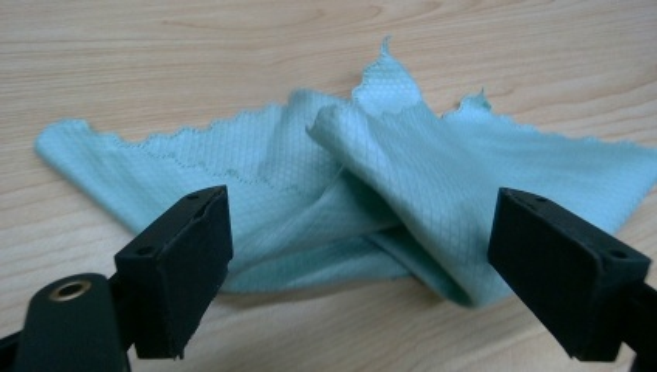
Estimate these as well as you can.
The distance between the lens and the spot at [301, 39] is 8.0 inches.
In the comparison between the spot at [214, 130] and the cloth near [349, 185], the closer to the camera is the cloth near [349, 185].
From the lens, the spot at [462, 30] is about 9.2 inches away.
